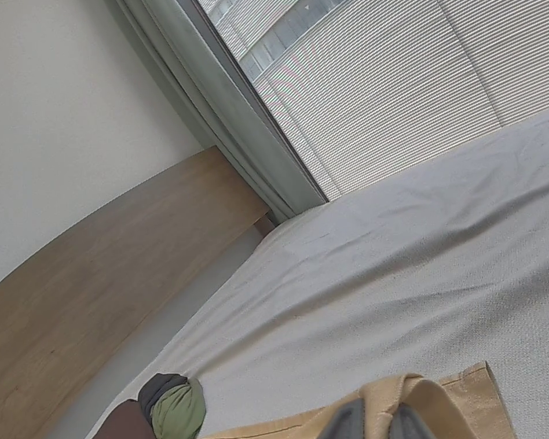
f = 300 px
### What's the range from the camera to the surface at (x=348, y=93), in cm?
106.0 centimetres

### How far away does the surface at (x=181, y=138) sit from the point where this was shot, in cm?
141.0 centimetres

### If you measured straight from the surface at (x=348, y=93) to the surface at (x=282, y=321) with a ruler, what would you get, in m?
0.885 metres

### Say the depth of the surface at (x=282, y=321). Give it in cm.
50.9 centimetres

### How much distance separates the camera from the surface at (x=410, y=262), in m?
0.398 metres

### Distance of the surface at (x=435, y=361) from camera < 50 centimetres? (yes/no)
yes

